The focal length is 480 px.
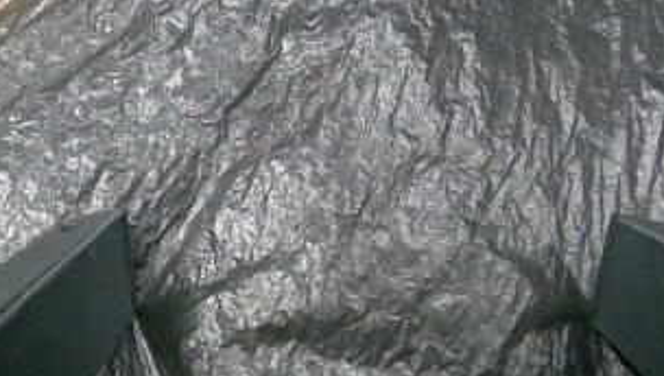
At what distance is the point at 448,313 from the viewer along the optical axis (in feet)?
0.408

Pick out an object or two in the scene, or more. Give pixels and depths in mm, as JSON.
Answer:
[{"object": "black bag", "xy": [344, 180], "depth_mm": 135}]

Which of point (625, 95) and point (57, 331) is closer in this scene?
point (57, 331)

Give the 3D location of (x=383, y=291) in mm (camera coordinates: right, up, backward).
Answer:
(13, -27, -126)

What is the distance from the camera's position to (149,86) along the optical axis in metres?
0.141

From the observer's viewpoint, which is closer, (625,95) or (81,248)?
(81,248)

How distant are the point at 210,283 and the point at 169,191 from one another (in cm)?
2.9

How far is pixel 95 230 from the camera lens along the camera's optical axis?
0.076 m

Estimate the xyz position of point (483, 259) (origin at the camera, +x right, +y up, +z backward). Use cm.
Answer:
(4.0, -1.9, -12.8)

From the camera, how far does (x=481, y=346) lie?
12.1 cm

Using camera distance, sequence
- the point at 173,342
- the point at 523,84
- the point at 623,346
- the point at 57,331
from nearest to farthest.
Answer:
the point at 57,331 < the point at 623,346 < the point at 173,342 < the point at 523,84

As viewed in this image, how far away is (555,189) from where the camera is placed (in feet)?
0.434

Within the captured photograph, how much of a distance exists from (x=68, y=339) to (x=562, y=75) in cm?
14.5

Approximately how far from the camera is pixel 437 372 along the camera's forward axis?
0.391 feet

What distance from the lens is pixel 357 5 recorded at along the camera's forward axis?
0.512 ft

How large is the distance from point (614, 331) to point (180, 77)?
126mm

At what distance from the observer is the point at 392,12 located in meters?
0.156
